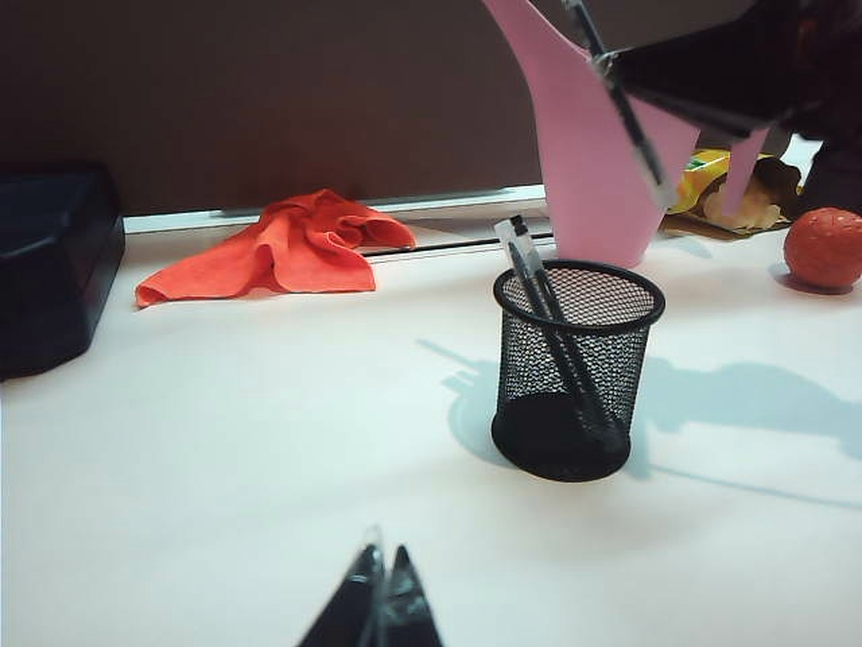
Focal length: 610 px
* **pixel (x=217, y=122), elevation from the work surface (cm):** 11.5
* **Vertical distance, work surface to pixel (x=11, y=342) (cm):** 2.9
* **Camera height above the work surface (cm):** 23.4
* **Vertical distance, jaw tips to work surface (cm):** 15.5
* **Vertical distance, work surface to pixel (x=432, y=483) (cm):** 0.0
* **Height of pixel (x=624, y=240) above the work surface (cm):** 2.9
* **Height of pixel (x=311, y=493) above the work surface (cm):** 0.0
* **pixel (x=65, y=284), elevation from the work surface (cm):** 5.4
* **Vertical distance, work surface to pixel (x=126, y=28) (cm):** 20.3
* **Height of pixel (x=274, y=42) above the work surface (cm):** 19.0
